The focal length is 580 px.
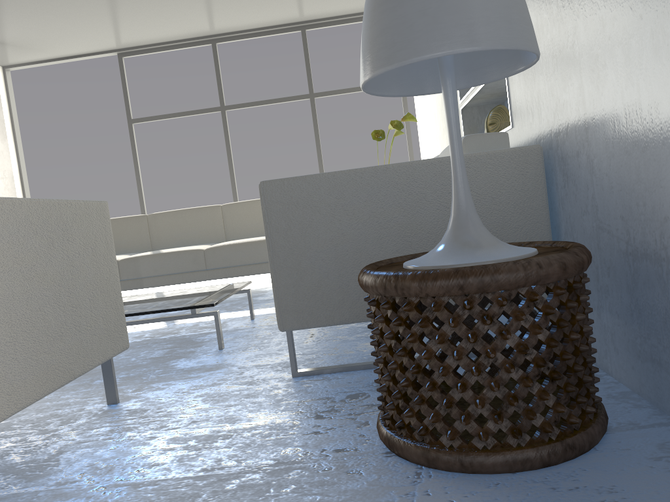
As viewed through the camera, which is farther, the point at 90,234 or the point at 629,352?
the point at 90,234

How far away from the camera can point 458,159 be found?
115 cm

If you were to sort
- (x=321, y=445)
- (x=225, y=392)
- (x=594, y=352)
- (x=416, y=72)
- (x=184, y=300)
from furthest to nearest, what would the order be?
(x=184, y=300) > (x=225, y=392) > (x=416, y=72) > (x=321, y=445) > (x=594, y=352)

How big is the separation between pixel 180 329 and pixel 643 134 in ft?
7.70

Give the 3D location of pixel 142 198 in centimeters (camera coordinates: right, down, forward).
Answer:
(-209, -57, 630)

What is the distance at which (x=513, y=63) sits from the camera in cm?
121

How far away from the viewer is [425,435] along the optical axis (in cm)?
104

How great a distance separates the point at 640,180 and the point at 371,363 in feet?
2.97

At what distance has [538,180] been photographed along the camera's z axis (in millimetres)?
1608

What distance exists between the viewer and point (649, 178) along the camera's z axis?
1085mm

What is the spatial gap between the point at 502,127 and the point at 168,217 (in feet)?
8.71

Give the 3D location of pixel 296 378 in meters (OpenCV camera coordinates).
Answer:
(-0.12, 0.38, 1.73)

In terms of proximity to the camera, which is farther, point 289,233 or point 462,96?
point 462,96

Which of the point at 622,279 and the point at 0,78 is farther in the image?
the point at 0,78

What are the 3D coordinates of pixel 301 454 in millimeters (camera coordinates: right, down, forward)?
(-68, 409, 1165)

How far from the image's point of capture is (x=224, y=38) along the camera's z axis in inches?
241

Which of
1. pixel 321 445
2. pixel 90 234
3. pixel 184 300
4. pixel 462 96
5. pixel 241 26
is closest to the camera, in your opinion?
pixel 321 445

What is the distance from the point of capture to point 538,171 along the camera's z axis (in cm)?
161

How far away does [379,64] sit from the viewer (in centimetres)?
105

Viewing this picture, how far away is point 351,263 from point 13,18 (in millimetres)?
4836

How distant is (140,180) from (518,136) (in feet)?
16.9

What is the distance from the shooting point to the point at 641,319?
1.19m

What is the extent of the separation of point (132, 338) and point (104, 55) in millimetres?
4473
